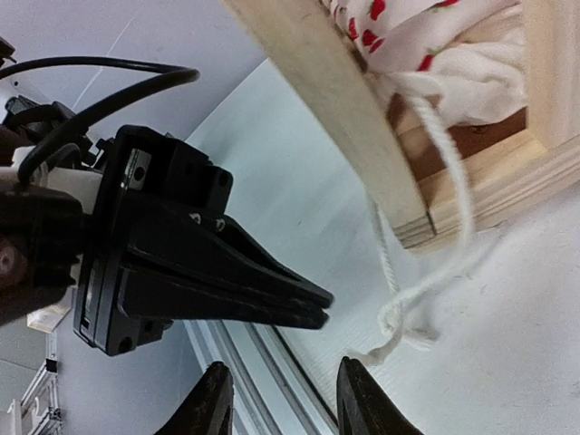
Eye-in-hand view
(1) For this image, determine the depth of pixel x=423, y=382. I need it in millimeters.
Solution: Close to 187mm.
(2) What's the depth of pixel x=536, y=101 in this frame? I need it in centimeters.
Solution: Looks like 8.6cm.
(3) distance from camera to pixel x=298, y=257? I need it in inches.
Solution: Approximately 12.0in.
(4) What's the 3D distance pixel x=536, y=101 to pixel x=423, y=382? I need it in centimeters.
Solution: Close to 19.1cm.
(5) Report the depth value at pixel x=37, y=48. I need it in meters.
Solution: That's 0.370m.
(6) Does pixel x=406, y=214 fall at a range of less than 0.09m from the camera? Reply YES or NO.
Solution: NO
